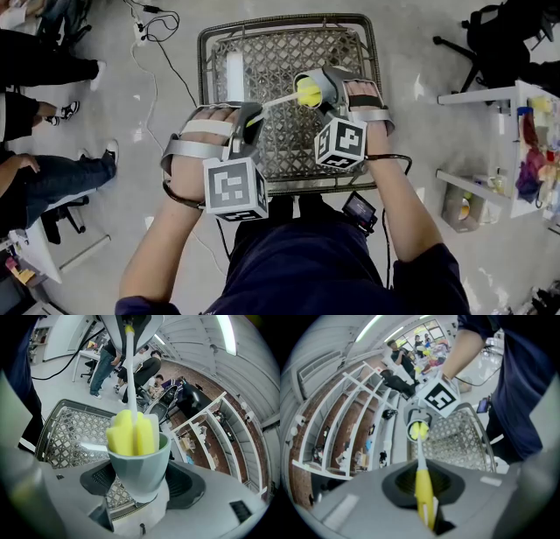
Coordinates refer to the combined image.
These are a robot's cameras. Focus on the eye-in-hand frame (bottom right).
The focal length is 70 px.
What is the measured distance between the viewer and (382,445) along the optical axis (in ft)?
5.34

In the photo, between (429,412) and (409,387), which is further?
(409,387)

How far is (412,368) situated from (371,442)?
6.088 feet

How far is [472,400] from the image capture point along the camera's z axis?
1.01 meters

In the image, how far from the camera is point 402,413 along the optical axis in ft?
6.47

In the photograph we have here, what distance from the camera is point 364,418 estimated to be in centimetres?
158.5

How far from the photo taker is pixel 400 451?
1.47m

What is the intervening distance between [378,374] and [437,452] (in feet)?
9.14

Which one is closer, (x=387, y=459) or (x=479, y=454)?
(x=479, y=454)

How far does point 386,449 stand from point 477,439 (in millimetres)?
1697

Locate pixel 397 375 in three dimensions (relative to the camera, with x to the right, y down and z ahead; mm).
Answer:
(-324, -711, 760)

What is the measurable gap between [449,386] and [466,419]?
0.42 meters

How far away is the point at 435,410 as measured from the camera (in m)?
0.19

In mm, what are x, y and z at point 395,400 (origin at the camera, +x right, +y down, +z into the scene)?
(-909, -944, 2228)

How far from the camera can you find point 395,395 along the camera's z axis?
248.3 centimetres

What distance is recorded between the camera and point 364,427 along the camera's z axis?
1530mm

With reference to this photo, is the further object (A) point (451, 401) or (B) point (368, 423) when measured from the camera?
(B) point (368, 423)
